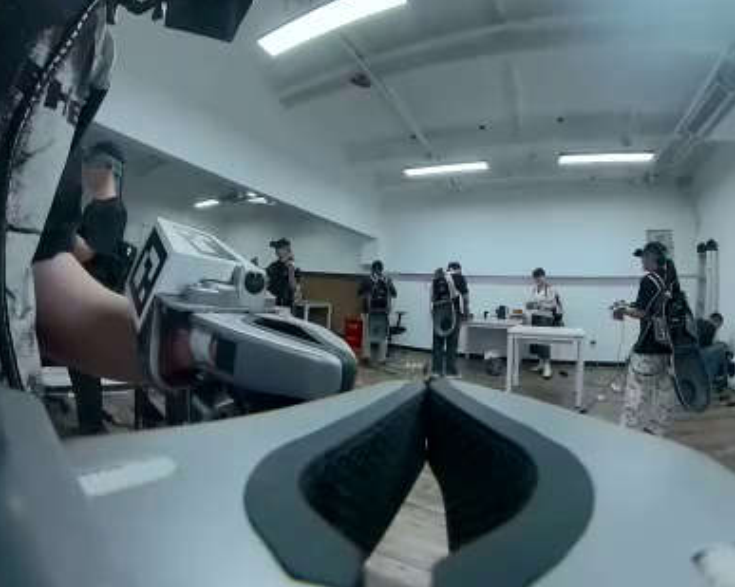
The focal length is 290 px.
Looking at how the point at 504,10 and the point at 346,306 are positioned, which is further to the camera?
the point at 346,306

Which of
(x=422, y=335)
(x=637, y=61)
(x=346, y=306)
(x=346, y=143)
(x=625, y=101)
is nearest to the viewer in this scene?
(x=637, y=61)

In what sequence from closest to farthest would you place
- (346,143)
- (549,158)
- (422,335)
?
(549,158), (346,143), (422,335)

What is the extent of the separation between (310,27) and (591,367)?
5200mm

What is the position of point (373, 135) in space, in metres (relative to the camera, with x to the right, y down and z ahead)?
(0.014, -2.295, 3.854)

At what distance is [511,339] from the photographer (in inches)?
108.06

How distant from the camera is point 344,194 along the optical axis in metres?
4.54

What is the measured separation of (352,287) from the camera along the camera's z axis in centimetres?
588.6

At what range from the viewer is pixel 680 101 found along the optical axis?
153.8 centimetres

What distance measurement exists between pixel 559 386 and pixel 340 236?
471.0 cm

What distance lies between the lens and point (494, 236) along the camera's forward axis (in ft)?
14.34

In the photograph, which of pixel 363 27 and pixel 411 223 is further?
pixel 411 223

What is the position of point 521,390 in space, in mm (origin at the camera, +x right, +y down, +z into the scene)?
(1692, 1166, 2956)

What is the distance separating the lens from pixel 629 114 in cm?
209.4

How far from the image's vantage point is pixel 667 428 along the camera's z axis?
1.50 meters

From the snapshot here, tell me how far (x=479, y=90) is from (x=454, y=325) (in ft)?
9.44

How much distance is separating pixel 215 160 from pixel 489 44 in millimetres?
2933

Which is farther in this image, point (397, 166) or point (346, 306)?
point (346, 306)

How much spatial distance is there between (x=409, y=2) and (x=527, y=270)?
3.96 metres

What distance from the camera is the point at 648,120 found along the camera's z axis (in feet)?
6.67

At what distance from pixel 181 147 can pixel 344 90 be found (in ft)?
5.92

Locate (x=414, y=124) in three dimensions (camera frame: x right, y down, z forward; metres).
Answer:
(0.539, -2.135, 3.218)

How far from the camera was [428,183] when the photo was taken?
4.82 m
